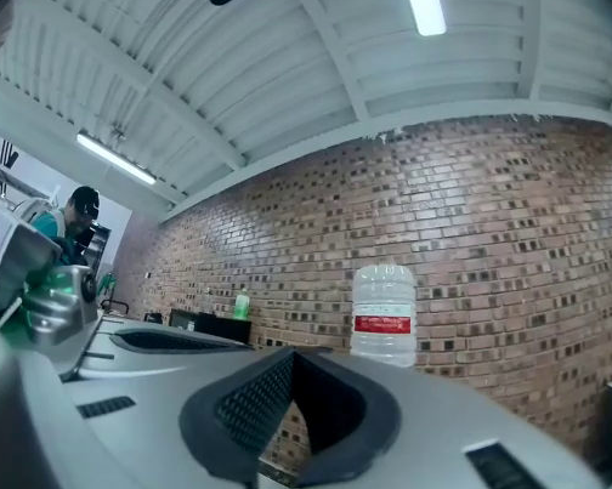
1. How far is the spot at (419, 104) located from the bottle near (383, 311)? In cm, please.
Roughly 168.5 cm in a straight line.
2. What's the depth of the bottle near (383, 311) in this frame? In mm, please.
Roughly 558 mm.
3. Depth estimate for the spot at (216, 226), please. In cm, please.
It's roughly 176.8 cm from the lens.
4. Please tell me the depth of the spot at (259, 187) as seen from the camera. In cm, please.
167.3 cm from the camera.
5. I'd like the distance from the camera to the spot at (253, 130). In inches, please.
Around 70.2 in.
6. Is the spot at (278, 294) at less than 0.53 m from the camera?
No
